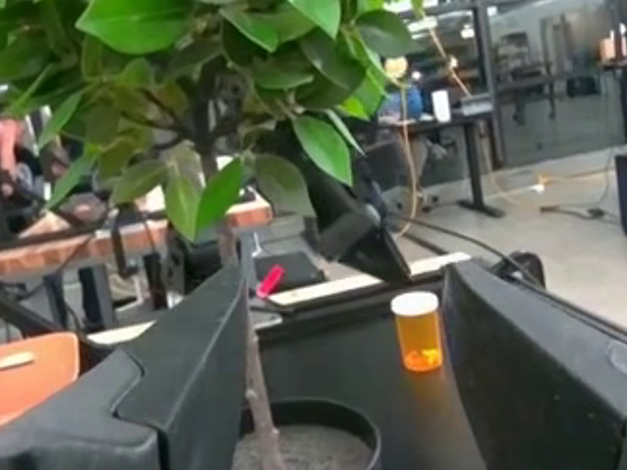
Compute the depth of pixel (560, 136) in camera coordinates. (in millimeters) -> 5169 millimeters
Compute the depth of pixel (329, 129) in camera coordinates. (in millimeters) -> 252 millimeters
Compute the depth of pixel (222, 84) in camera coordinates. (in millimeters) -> 241 millimeters
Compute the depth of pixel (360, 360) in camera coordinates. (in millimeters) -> 668 millimeters
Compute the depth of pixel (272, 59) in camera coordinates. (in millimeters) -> 228 millimeters
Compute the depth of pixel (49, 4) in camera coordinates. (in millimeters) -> 219 millimeters
